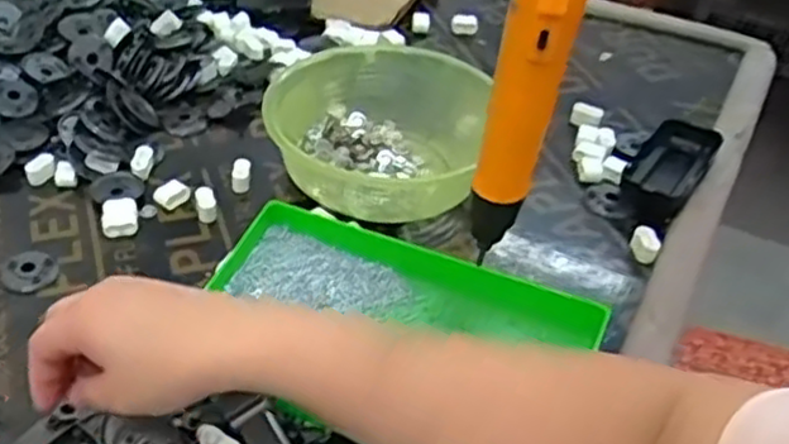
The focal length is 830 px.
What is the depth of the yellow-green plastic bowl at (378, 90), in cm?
67.8
